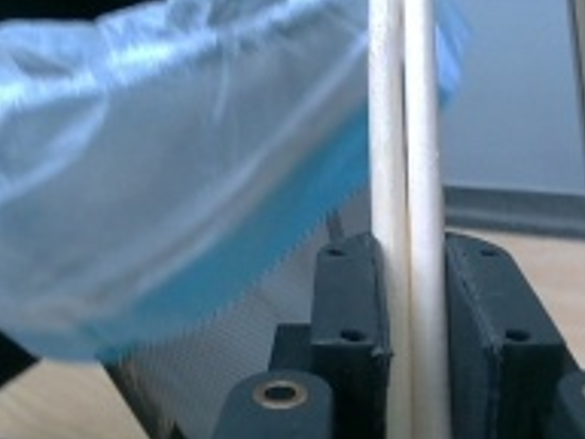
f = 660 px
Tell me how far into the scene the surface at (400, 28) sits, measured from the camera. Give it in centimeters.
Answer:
13.6 cm from the camera.
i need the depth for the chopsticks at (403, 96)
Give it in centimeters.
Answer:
About 12.8 cm from the camera.
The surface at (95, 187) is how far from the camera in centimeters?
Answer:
23.2 cm or so.
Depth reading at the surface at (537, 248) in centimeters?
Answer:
That's 55.6 cm.
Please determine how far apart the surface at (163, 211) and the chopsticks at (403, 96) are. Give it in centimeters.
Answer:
Looks like 13.0 cm.
